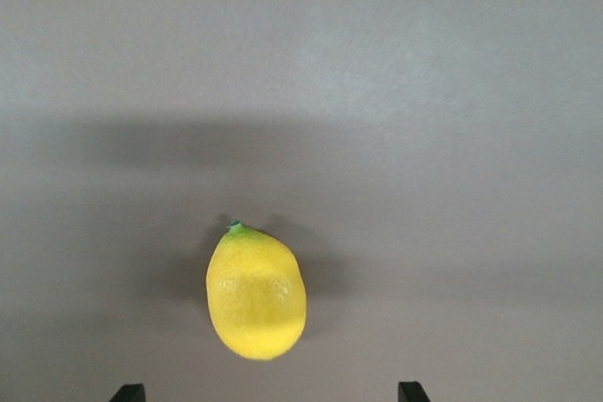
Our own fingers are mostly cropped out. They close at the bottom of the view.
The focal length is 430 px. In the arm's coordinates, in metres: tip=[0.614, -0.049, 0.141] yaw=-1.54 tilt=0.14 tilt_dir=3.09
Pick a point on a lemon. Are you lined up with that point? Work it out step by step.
Lemon: pixel (256, 288)
Where the gripper would land: (282, 301)
Offset right in the image ≈ -0.015 m
Offset up in the image ≈ 0.009 m
Image right, in the arm's axes = (cos(yaw), sin(yaw)) = (cos(-1.54), sin(-1.54)) = (0.031, -1.000)
Image up, in the arm's axes = (-sin(yaw), cos(yaw)) = (1.000, 0.031)
Move = offset right × image right + offset up × image up = -0.015 × (0.031, -1.000) + 0.009 × (1.000, 0.031) = (0.009, 0.015) m
Target = tip + move = (0.614, -0.049) + (0.009, 0.015) = (0.623, -0.034) m
Distance to move = √(0.009² + 0.015²) = 0.017 m
Lined up (within 0.02 m)? 0.017 < 0.02, so yes
